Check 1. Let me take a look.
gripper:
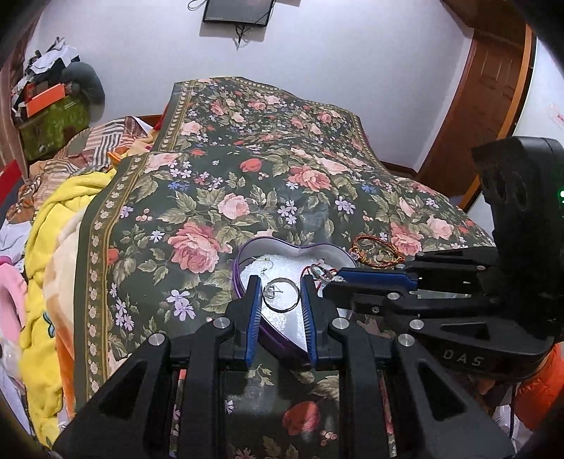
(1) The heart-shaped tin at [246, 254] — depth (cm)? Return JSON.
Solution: {"value_cm": 16.4}
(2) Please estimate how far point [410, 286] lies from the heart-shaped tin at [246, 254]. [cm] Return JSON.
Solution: {"value_cm": 11.9}
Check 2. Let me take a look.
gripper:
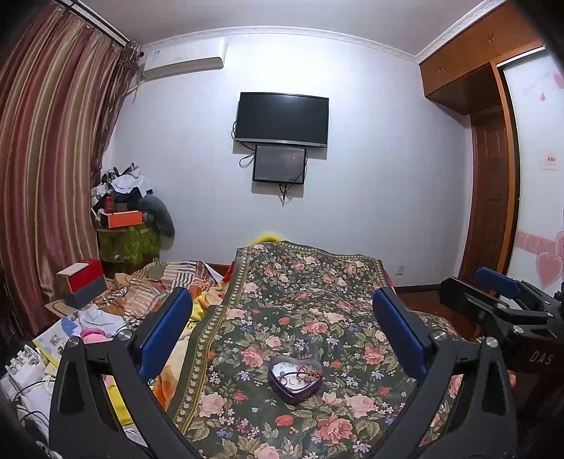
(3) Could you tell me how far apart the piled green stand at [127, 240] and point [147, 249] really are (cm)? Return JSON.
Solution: {"value_cm": 22.4}
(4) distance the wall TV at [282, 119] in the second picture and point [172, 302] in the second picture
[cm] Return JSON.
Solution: {"value_cm": 172.8}
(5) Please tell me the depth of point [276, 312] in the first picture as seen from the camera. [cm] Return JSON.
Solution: {"value_cm": 14.2}
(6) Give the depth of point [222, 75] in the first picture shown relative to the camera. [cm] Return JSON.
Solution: {"value_cm": 113.5}
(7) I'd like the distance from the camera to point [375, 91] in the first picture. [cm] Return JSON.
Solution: {"value_cm": 139.5}
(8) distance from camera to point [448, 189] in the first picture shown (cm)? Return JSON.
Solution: {"value_cm": 160.0}
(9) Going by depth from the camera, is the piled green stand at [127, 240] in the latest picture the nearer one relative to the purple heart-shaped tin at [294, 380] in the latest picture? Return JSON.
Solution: {"value": false}
